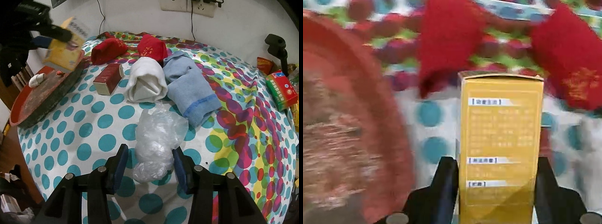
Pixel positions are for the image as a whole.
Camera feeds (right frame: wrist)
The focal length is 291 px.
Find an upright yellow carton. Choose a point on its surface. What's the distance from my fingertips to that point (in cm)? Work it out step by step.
Where the fingertips would meet: at (492, 162), depth ~ 13.1 cm
Upright yellow carton: at (500, 139), depth ~ 10.5 cm
Ahead = object depth - fingertip depth = 10.5 - 13.1 = -2.6 cm
Right of the fingertips ~ 0.3 cm
Down from the fingertips ~ -1.6 cm
Distance = sqrt(ahead**2 + right**2 + down**2) = sqrt((-2.6)**2 + 0.3**2 + (-1.6)**2) = 3.1 cm
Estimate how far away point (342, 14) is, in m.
0.273
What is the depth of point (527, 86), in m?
0.105
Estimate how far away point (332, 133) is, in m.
0.217
